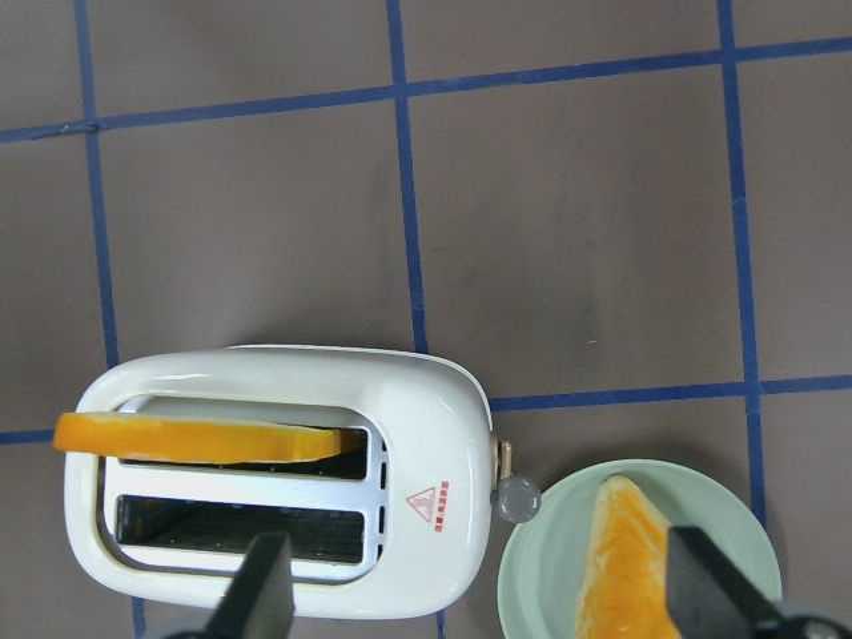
Q1. gap between jaw tips and the toaster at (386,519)? Spell it out.
A1. Sixteen centimetres

Q2. Project the fingertip-to-red triangle sticker vector onto the approach axis: how long is it? Spell it out.
A2. Fourteen centimetres

Q3. quick check: the red triangle sticker left or right of the tool tip
A3. Left

